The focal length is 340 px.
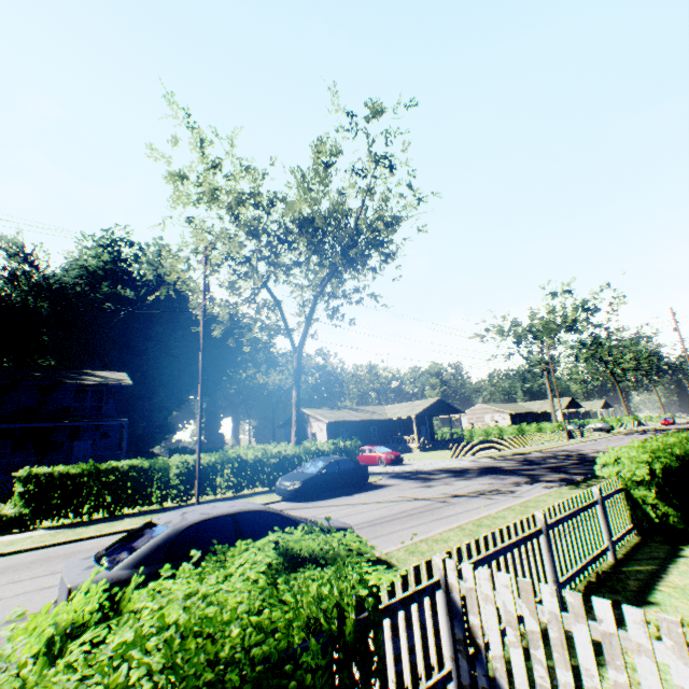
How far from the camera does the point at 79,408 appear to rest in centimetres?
3384

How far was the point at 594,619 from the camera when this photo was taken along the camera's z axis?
468 cm

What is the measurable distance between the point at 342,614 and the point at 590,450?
108ft

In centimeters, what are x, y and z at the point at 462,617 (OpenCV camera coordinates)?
(119, 276, 349)

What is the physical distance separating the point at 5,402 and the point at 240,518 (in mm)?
33070

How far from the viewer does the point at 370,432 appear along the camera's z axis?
1773 inches

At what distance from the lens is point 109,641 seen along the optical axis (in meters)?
1.78

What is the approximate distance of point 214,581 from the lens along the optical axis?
243 cm

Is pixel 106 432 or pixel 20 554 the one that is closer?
pixel 20 554

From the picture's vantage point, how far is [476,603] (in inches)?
133

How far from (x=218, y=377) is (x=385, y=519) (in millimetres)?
53924

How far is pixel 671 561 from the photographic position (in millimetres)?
6301

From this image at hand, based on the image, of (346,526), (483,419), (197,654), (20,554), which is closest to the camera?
(197,654)

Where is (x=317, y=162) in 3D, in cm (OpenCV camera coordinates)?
(-171, -1135, 2142)

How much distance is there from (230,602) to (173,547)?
364 cm

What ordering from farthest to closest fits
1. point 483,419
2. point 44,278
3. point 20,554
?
1. point 483,419
2. point 44,278
3. point 20,554

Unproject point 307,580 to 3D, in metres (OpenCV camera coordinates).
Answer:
(-0.26, 1.66, 2.42)

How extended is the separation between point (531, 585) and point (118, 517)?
16.4 metres

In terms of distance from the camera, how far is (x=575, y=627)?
9.00ft

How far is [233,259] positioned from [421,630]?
23.6 metres

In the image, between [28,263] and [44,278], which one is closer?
[44,278]

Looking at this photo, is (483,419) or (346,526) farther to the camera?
(483,419)

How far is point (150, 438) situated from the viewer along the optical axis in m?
46.5
